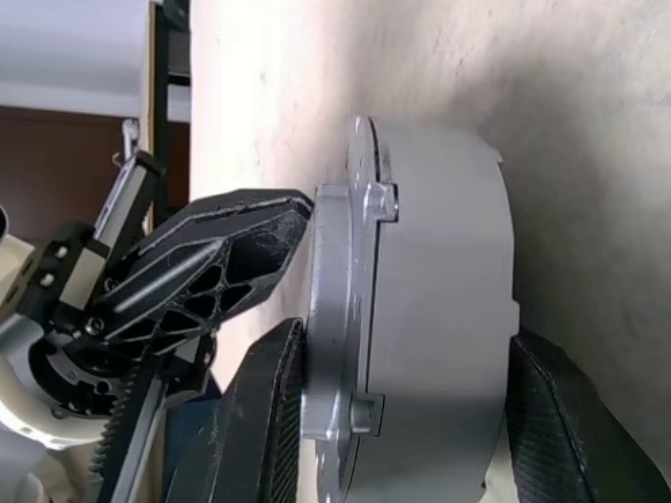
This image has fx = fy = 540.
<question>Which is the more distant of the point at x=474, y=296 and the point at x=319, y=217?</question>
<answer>point at x=319, y=217</answer>
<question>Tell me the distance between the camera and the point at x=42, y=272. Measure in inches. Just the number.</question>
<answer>5.3</answer>
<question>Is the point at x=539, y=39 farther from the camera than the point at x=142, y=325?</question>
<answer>no</answer>
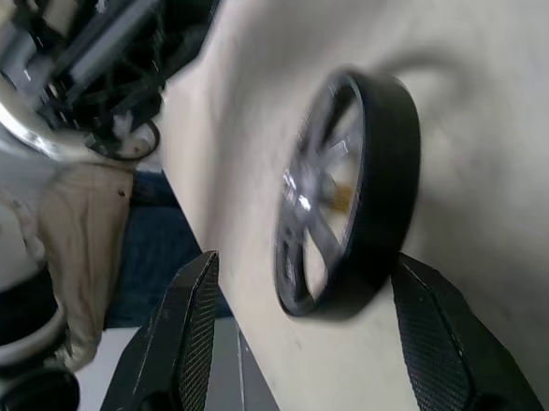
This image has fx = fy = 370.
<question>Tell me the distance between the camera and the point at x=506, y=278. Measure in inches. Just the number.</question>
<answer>3.4</answer>
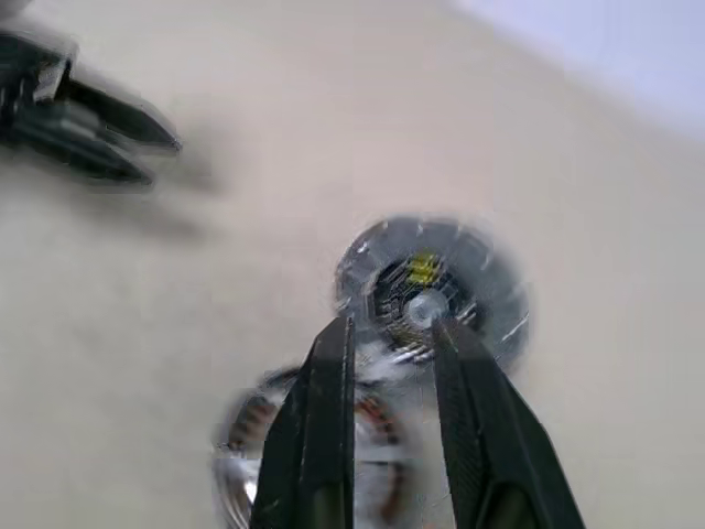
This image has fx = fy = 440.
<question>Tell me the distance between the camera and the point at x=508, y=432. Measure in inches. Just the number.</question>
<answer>2.7</answer>
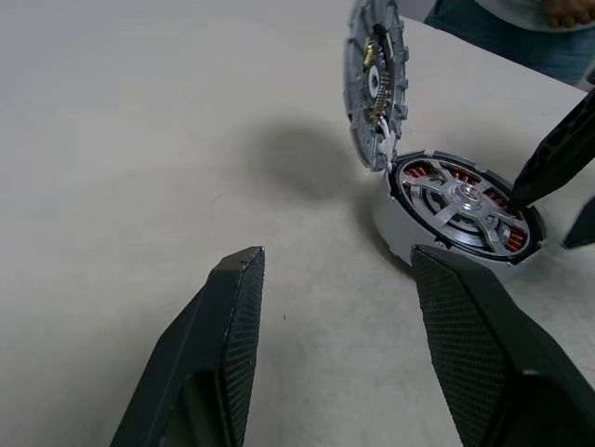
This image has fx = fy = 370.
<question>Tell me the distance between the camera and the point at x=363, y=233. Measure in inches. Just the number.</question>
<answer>7.8</answer>
